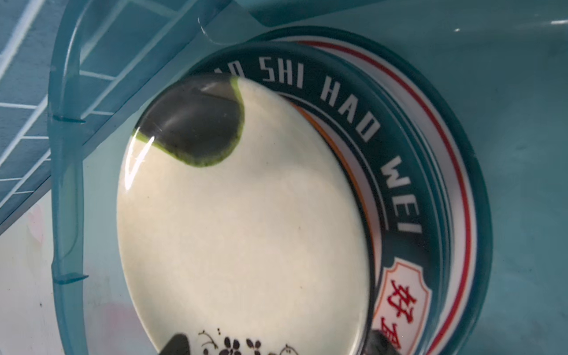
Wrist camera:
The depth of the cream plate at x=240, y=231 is 146 mm.
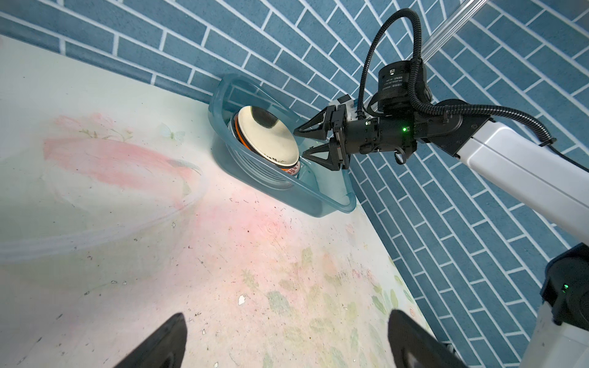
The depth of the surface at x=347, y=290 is 444 mm.
